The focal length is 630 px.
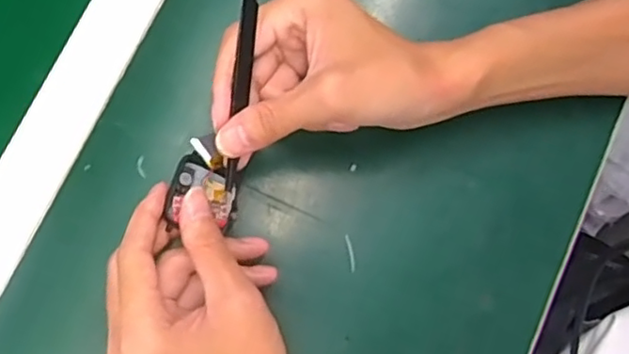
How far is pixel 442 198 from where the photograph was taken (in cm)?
39.6

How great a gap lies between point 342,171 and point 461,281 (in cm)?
9.8

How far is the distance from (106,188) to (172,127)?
5.5 centimetres

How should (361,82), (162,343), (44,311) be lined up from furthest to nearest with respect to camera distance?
(44,311) → (361,82) → (162,343)

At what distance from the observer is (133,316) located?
289mm

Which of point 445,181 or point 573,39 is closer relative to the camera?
point 573,39

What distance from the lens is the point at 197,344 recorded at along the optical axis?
0.292 metres

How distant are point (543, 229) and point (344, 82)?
0.172 m

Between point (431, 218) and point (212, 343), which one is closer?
point (212, 343)

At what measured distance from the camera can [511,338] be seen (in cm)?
38.3

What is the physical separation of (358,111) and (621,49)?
0.542ft

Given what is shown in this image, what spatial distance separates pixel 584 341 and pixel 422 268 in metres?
0.183

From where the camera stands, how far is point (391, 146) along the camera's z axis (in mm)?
398

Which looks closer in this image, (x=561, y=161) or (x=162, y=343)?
(x=162, y=343)

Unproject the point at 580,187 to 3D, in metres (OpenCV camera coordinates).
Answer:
(0.167, 0.007, 0.408)

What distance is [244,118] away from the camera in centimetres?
32.5

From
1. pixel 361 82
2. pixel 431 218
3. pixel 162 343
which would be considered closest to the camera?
pixel 162 343

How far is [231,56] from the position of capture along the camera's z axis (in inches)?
13.04

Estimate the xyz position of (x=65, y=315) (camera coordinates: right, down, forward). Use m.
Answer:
(-0.147, 0.082, 0.359)

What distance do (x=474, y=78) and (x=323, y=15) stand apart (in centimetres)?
8.7

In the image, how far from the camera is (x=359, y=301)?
0.378 m

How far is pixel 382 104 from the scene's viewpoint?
1.064 ft

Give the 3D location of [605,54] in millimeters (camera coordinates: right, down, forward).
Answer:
(164, -69, 369)
